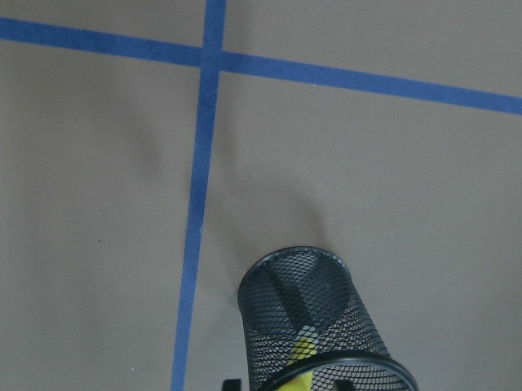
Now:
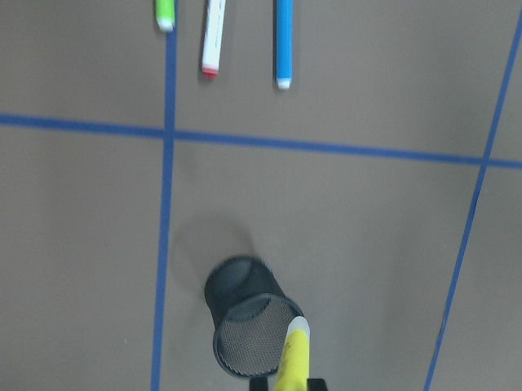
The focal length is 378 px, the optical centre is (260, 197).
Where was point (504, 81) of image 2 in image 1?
out of view
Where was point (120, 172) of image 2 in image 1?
[120, 122]
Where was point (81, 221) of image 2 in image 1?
[57, 202]
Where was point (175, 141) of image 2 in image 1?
[221, 73]
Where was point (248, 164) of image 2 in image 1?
[350, 121]
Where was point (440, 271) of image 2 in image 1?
out of view
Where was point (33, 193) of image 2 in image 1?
out of view
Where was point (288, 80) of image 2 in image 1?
out of view
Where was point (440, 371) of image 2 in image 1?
out of view
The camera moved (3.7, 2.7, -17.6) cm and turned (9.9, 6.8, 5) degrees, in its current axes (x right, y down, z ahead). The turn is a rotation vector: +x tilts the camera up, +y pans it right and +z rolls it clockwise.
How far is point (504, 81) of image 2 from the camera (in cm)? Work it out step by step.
Same point in image 1: out of view, so can't triangulate
Depth by eye ≈ 46.1 cm
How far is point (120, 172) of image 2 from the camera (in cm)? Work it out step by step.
Same point in image 1: (120, 122)
Lens distortion: small
Without the rotation = (120, 122) rotated by (-9.9, -6.8, -5) degrees = (66, 201)
Disparity in x = 66 − 120 = -54 px
Pixels from centre = 66 − 260 = -194 px
Depth = (focal length × move right − pixels from centre × move ahead) ÷ disparity = (378 × 3.7 − (-194) × (-17.6)) ÷ (-54) = (1398.6 − 3414.4) ÷ (-54) = -2015.8 ÷ (-54) = 37.3 cm
